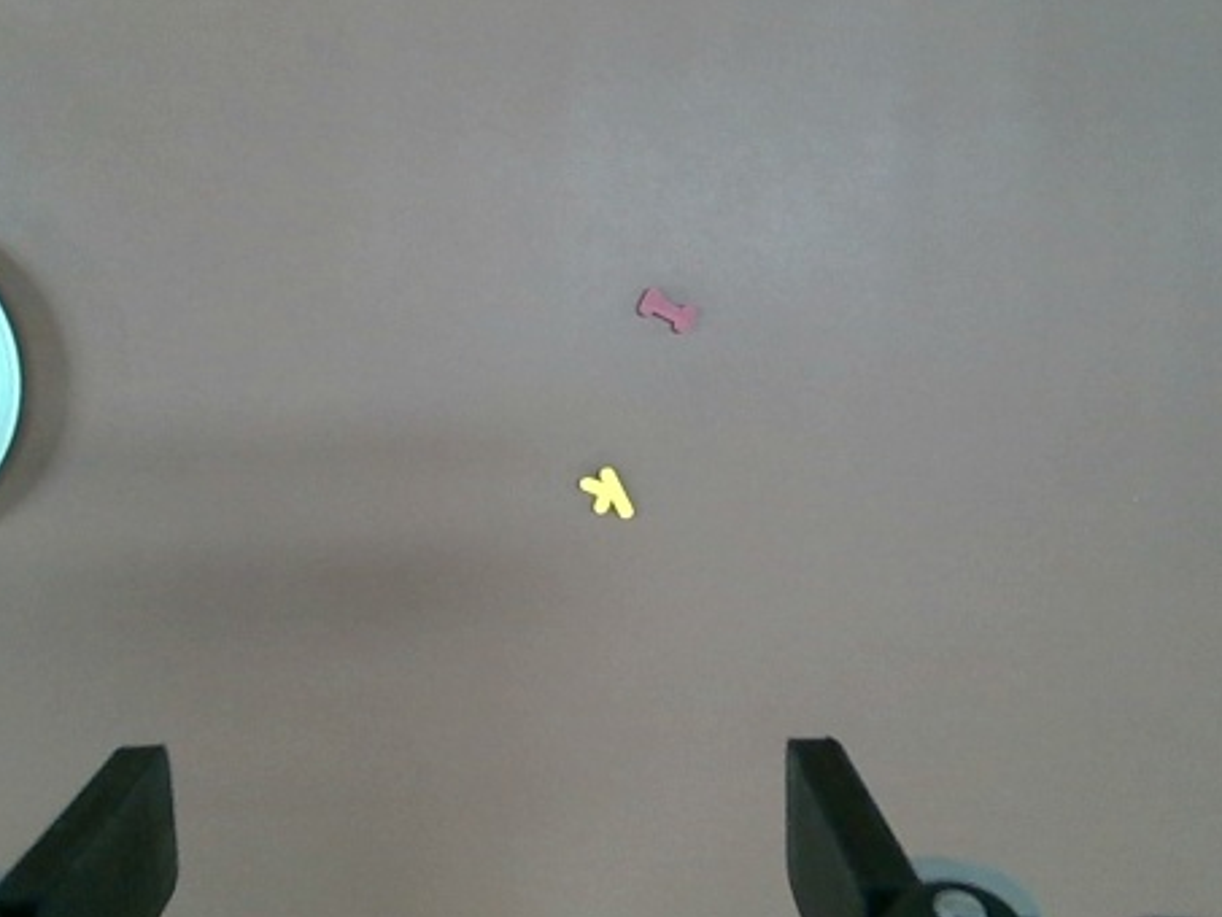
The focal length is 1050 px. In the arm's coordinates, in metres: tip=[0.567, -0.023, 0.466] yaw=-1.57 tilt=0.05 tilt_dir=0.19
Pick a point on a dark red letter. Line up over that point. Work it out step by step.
Dark red letter: pixel (670, 308)
Spot straight below the gripper: (533, 431)
Gap right in the image ≈ 0.078 m
Gap up in the image ≈ 0.069 m
Image right, in the arm's axes = (cos(yaw), sin(yaw)) = (cos(-1.57), sin(-1.57)) = (0.001, -1.000)
Image up, in the arm's axes = (-sin(yaw), cos(yaw)) = (1.000, 0.001)
Move = gap right * image right + gap up * image up = 0.078 * (0.001, -1.000) + 0.069 * (1.000, 0.001) = (0.069, -0.078) m
New position = tip + move = (0.567, -0.023) + (0.069, -0.078) = (0.636, -0.101) m
Length of the move = sqrt(0.069^2 + (-0.078)^2) = 0.104 m
Already lined up (within 0.02 m)? 0.104 >= 0.02, so no
